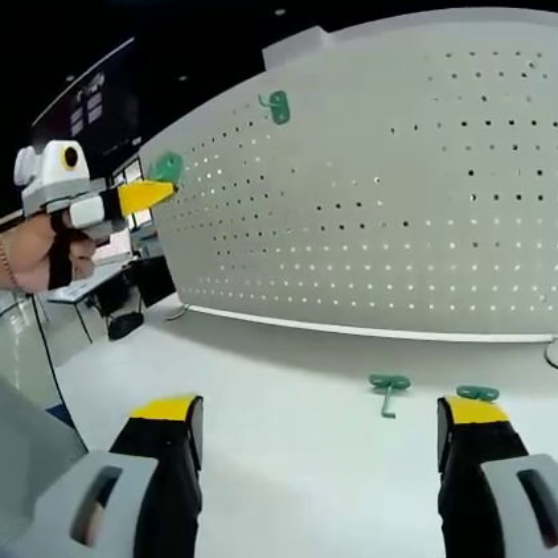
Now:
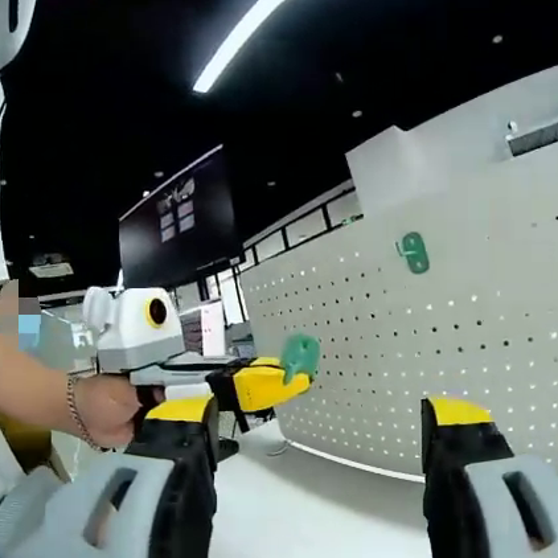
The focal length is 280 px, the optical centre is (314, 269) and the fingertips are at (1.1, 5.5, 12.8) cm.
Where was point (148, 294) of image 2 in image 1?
[64, 144]
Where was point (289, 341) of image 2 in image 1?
[159, 159]
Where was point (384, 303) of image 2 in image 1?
[252, 152]
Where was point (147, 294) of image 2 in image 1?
[63, 144]
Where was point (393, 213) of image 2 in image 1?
[267, 78]
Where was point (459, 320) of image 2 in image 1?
[314, 163]
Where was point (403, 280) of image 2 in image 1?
[269, 131]
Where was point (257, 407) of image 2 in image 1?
[133, 210]
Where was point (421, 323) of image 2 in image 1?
[281, 166]
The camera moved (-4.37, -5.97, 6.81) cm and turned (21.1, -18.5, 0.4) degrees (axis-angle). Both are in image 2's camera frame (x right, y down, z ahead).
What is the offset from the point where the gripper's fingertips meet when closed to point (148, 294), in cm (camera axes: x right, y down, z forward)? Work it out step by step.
In image 1: (64, 144)
Lens distortion: too large to triangulate
Estimated depth ≈ 20.2 cm
Right of the camera ≈ -13.7 cm
Down from the camera ≈ 2.0 cm
Offset = (right, down, depth) − fingertips = (-13.7, 2.0, 20.2) − (1.1, 5.5, 12.8) = (-14.8, -3.5, 7.4) cm
Would the fingertips close on that exact spot? no
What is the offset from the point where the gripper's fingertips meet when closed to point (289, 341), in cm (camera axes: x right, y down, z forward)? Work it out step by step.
In image 1: (159, 159)
Lens distortion: too large to triangulate
Estimated depth ≈ 18.9 cm
Right of the camera = (x − centre x) × depth / focal length = (289 − 314) × 18.9 / 280 = -1.7 cm
Down from the camera = (y − centre y) × depth / focal length = (341 − 269) × 18.9 / 280 = 4.9 cm
Offset = (right, down, depth) − fingertips = (-1.7, 4.9, 18.9) − (1.1, 5.5, 12.8) = (-2.8, -0.6, 6.1) cm
Would the fingertips close on that exact spot? no
